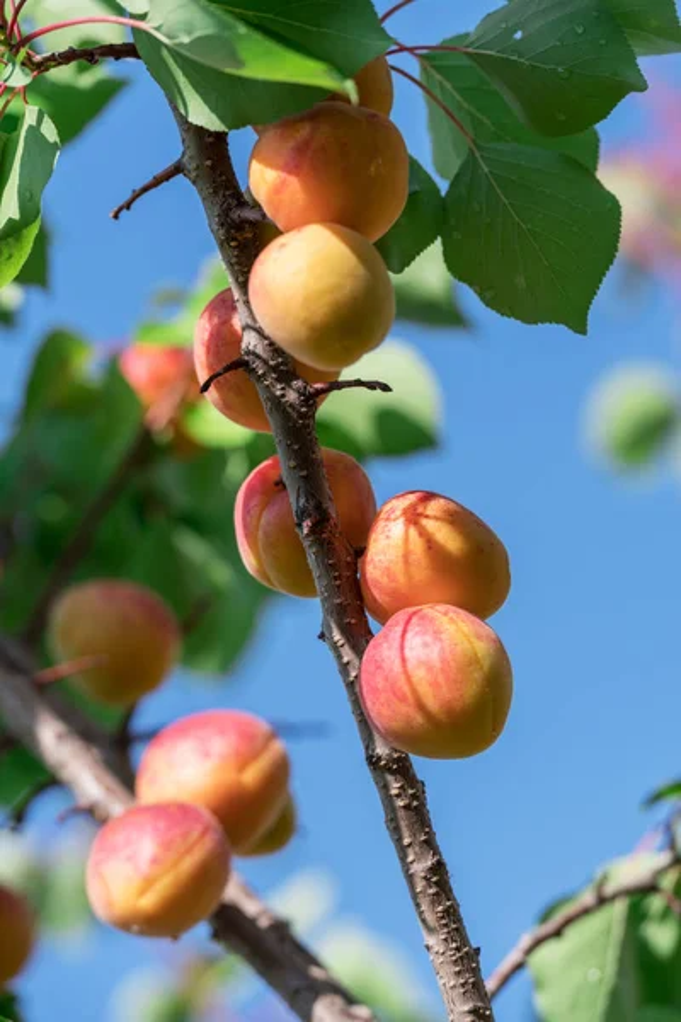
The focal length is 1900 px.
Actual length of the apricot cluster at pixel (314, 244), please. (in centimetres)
11
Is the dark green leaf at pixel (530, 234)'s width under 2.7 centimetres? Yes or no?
no
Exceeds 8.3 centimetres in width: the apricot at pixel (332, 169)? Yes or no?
no
